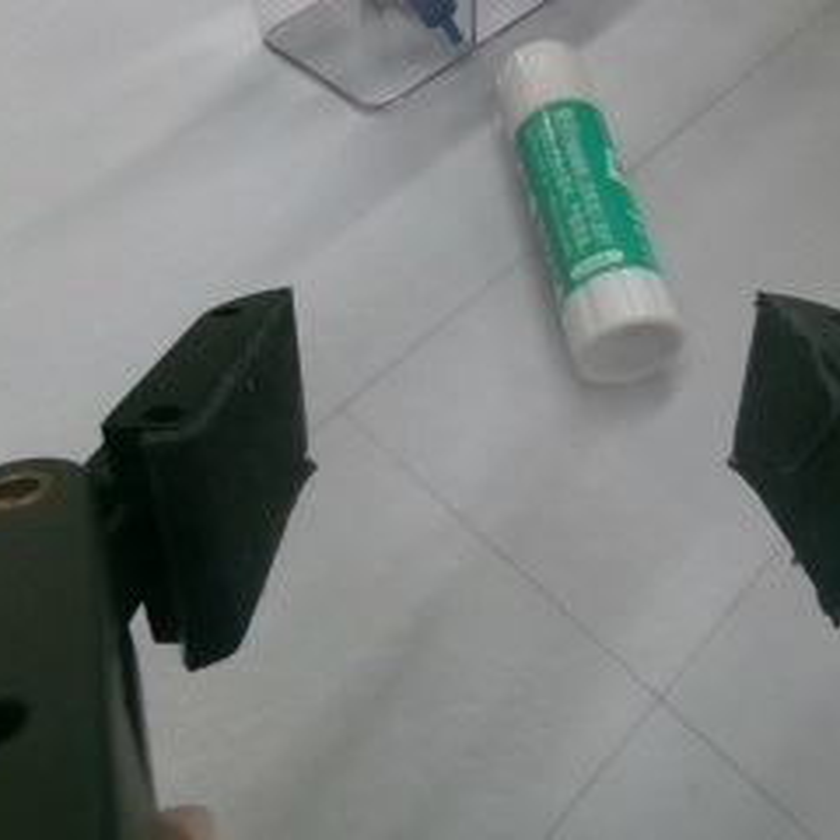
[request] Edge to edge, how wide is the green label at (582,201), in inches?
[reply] 0.8 inches.
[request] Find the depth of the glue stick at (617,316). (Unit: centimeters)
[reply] 16.0 centimeters.
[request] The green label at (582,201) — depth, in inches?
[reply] 6.9 inches.
